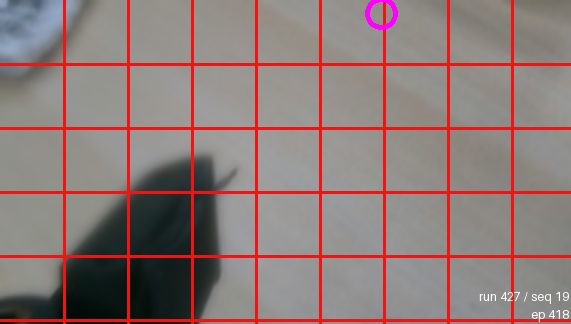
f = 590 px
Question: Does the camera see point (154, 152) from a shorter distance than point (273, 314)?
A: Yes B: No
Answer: B

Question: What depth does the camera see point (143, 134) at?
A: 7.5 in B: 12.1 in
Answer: A

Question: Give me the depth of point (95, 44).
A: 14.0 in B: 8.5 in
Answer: B

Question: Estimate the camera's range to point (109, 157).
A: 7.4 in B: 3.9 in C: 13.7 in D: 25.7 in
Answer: A

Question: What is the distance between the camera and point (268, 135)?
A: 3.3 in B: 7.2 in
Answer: B

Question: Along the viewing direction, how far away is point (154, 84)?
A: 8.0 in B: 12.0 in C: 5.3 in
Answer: A

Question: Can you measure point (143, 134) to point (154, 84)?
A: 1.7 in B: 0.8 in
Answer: B

